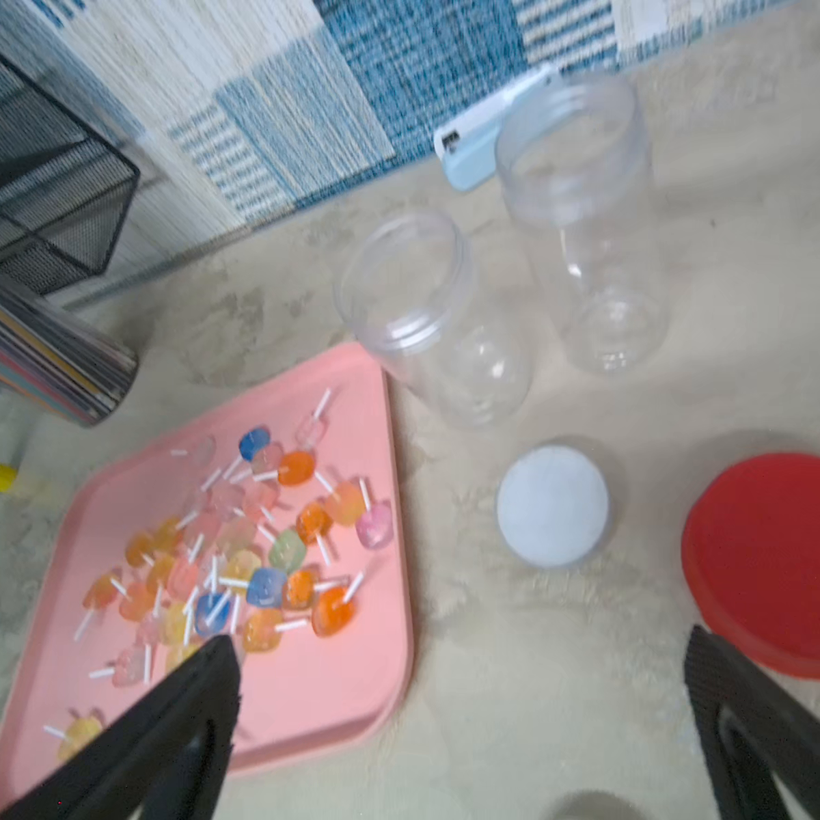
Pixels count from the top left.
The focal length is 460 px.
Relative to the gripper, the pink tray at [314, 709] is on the left.
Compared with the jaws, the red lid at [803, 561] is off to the right.
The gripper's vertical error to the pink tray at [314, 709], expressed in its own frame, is 142 millimetres down.
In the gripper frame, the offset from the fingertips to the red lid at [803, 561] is 112 millimetres right, 25 millimetres down and 55 millimetres forward.
